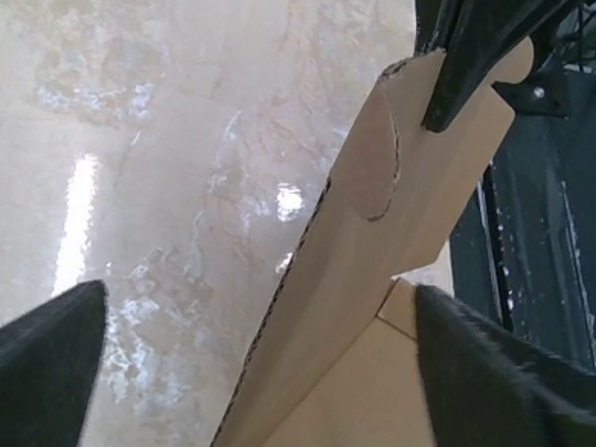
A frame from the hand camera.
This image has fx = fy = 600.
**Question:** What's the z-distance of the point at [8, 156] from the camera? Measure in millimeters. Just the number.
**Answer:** 365

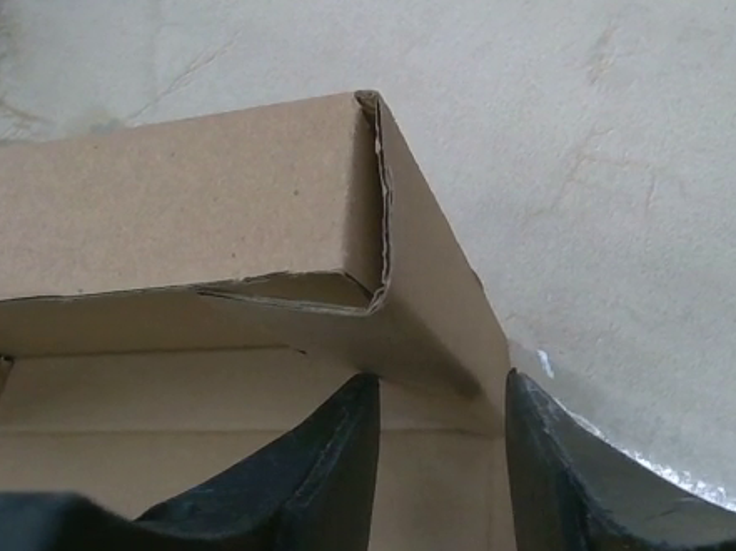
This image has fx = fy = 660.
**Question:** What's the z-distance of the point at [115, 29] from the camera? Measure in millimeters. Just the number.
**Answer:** 321

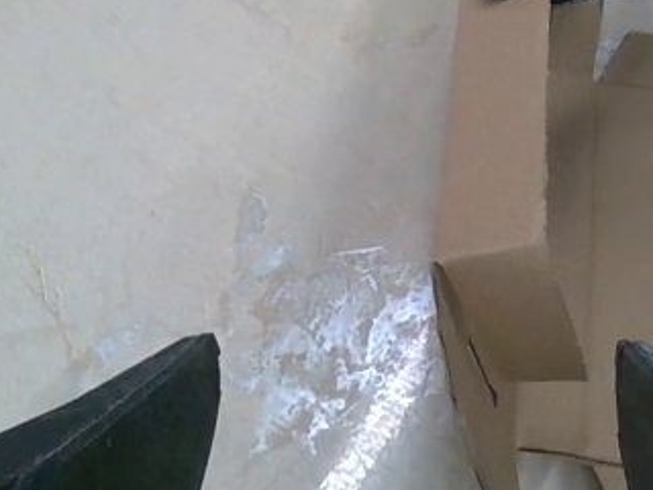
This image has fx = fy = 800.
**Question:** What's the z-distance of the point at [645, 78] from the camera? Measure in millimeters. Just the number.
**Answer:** 380

